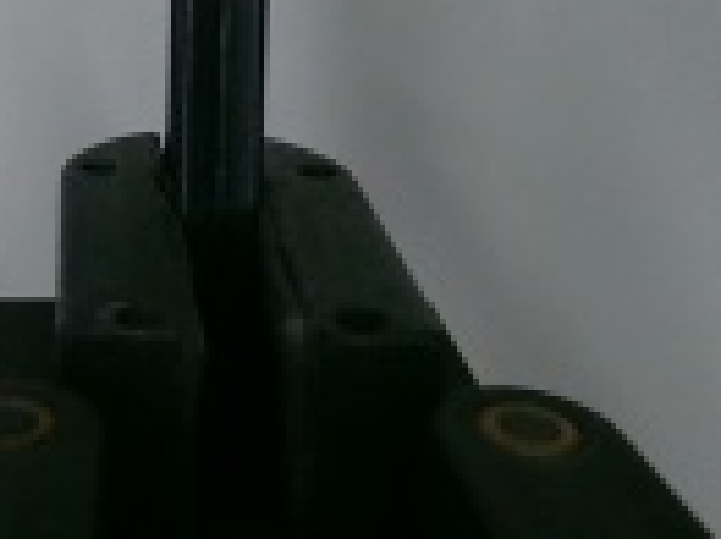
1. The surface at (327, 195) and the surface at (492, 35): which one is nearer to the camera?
the surface at (327, 195)
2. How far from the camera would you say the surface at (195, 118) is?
9.1 cm
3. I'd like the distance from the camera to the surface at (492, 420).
7.8 cm
